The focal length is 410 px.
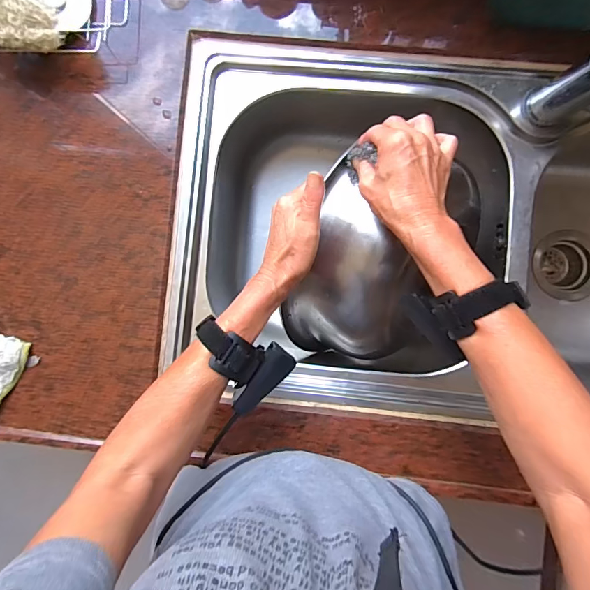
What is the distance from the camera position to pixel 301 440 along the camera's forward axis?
490mm

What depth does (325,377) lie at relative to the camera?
1.658ft

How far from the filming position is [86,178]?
46.9cm

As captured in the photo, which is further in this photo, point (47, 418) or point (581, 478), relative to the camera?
point (47, 418)

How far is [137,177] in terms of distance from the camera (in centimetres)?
46.8

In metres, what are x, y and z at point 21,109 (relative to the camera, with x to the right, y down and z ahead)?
(-0.327, -0.224, 0.460)

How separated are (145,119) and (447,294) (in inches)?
15.15

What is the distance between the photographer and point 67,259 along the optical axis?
1.557 ft

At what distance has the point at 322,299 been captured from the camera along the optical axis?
46.2 centimetres

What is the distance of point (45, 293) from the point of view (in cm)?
48.1

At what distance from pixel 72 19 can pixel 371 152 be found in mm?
380

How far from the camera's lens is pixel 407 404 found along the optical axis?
498 mm

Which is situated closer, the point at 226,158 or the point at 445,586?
the point at 445,586

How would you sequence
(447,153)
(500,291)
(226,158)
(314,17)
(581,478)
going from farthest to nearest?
1. (314,17)
2. (226,158)
3. (447,153)
4. (500,291)
5. (581,478)

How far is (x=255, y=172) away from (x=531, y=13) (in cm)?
40.8

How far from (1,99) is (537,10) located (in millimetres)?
633

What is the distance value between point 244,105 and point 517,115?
33.2 cm

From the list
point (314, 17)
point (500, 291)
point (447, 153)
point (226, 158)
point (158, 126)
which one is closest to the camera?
point (500, 291)

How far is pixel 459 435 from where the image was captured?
0.487 m

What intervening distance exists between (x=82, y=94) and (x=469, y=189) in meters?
0.473

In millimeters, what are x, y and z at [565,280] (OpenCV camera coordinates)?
(457, -30, 716)

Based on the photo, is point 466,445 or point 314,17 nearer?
point 466,445

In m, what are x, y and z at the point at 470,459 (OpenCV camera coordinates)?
(0.192, 0.176, 0.484)
